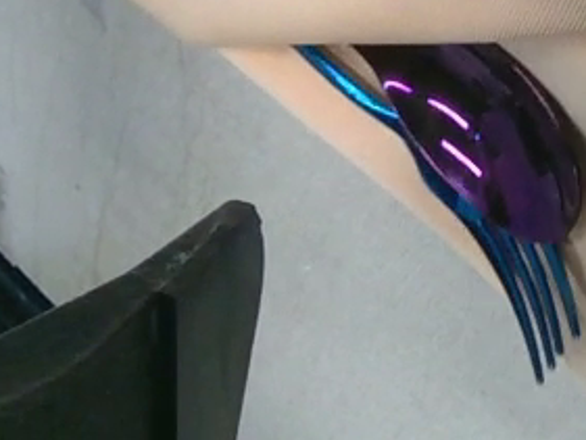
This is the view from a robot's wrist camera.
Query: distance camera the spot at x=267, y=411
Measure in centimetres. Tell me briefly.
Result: The distance between the lens and the spot at x=267, y=411 is 32.5cm.
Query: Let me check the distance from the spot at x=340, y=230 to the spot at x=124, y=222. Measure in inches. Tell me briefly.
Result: The distance from the spot at x=340, y=230 to the spot at x=124, y=222 is 5.0in.
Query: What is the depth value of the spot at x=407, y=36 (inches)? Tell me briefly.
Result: The spot at x=407, y=36 sits 6.4in from the camera.
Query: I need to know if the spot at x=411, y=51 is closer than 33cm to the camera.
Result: yes
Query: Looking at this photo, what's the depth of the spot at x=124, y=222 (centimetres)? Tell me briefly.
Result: Seen from the camera, the spot at x=124, y=222 lies at a depth of 35.0cm.
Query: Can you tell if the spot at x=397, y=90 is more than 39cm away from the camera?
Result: no
